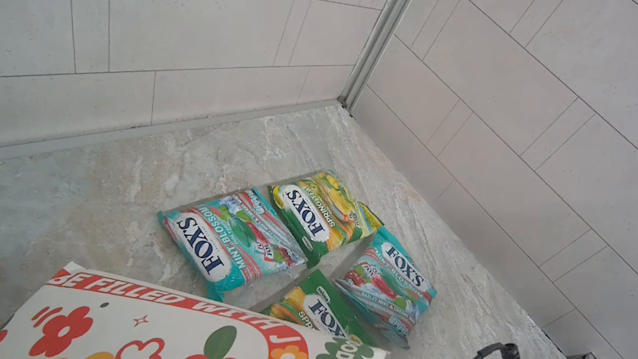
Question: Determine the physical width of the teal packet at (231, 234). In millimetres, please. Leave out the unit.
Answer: 145

